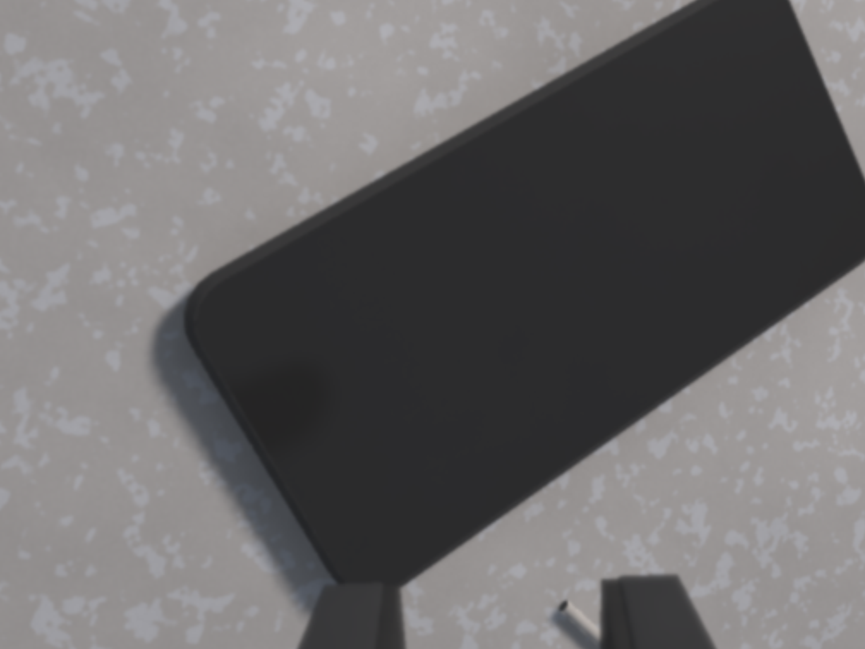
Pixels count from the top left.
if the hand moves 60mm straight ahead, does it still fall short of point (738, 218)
Yes.
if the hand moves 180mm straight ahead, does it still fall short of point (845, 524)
No.
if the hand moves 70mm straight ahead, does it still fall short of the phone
Yes.
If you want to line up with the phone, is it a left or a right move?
Right.
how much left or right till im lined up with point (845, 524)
Right by 95mm.
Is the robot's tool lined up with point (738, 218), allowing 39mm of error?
No.
